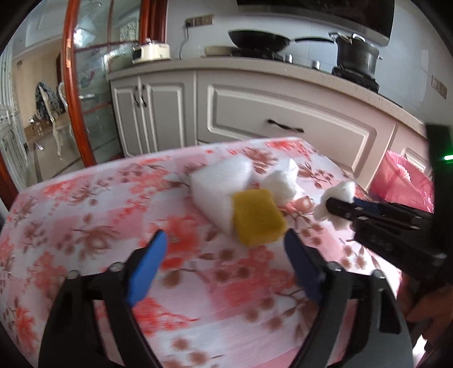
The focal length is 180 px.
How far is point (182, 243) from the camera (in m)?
0.18
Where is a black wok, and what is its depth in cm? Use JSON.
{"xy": [244, 38], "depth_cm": 55.7}
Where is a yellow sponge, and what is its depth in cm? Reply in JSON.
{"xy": [258, 221], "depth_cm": 17.5}
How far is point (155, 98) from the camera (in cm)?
74.2
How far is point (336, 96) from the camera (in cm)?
38.7
